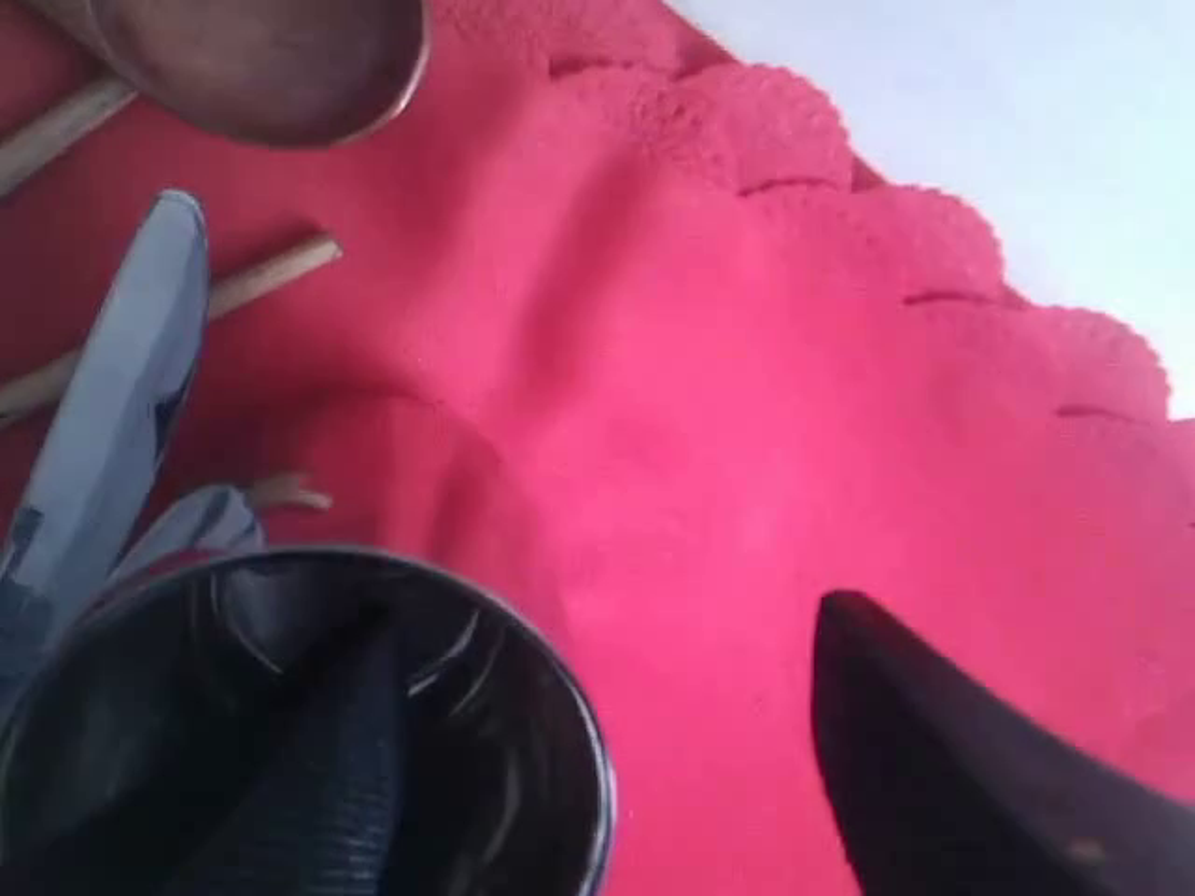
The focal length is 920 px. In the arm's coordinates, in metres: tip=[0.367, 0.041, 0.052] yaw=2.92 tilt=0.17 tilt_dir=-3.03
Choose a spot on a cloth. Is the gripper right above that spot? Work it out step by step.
Cloth: at (632, 363)
Going straight down, the gripper lands at: (547, 492)
Error right in the image ≈ 0.016 m
Error up in the image ≈ 0.026 m
Image right, in the arm's axes = (cos(yaw), sin(yaw)) = (cos(2.92), sin(2.92)) = (-0.976, 0.220)
Image up, in the arm's axes = (-sin(yaw), cos(yaw)) = (-0.220, -0.976)
Move = error right × image right + error up × image up = 0.016 × (-0.976, 0.220) + 0.026 × (-0.220, -0.976) = (-0.021, -0.022) m
New position = tip + move = (0.367, 0.041) + (-0.021, -0.022) = (0.346, 0.019) m
Length of the move = √((-0.021)² + (-0.022)²) = 0.030 m
Lined up (within 0.02 m)? 0.030 ≥ 0.02, so no
